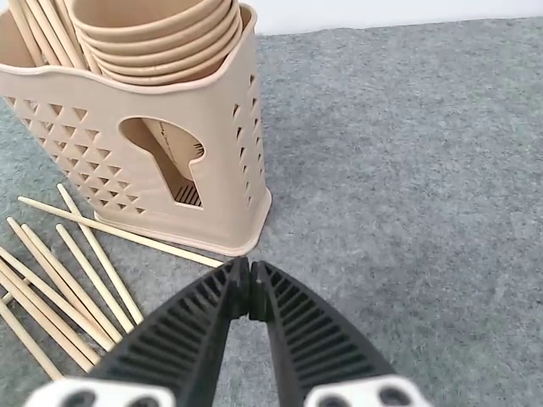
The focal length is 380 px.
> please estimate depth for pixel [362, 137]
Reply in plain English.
36.7 centimeters from the camera.
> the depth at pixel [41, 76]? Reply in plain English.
Looks like 19.0 centimeters.
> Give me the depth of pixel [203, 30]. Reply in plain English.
Approximately 16.4 centimeters.
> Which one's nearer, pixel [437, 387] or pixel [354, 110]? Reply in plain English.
Pixel [437, 387] is nearer the lens.
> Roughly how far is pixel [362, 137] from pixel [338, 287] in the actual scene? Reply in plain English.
My estimate is 15.8 centimeters.
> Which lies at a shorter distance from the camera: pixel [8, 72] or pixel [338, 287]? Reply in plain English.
Pixel [8, 72].
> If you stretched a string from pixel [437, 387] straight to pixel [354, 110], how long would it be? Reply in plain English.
26.0 centimeters
